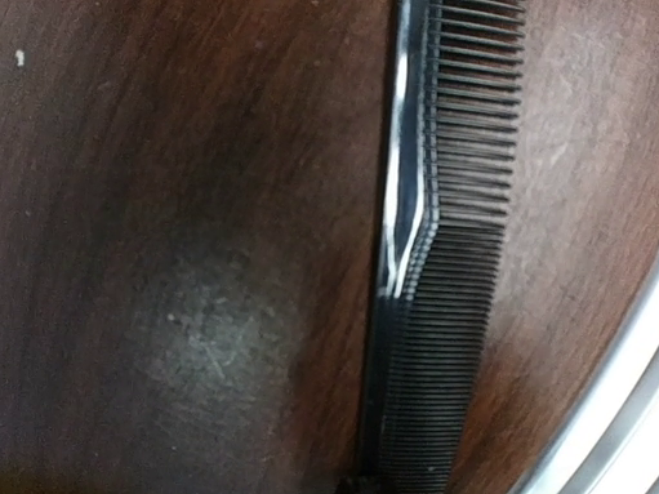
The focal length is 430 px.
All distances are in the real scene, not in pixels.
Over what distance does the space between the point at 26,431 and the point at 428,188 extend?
131mm

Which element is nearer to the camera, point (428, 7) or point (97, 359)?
point (428, 7)

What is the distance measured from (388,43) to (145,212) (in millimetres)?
59

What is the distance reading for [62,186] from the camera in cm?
8.7

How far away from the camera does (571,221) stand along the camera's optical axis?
77 mm

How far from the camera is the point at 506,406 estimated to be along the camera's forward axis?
8.6 cm

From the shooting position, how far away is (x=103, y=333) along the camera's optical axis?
0.092m

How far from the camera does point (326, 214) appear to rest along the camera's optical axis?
0.270ft

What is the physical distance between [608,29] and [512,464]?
0.101m

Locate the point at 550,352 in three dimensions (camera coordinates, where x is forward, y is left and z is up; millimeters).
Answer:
(83, -47, -22)

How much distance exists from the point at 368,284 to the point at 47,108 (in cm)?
8.4

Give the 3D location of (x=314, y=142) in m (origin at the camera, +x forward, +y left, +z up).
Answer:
(0.080, 0.003, 0.020)

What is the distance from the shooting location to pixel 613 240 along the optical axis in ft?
0.252

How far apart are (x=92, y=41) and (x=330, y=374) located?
0.297ft

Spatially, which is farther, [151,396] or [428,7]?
[151,396]

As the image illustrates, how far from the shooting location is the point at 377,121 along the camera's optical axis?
3.08 inches

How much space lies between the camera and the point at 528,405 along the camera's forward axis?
0.085 m

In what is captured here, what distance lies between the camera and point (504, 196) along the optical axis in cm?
7.8

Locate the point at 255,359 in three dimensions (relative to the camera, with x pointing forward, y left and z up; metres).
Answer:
(0.089, 0.016, -0.024)

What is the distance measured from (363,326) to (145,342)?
0.162ft
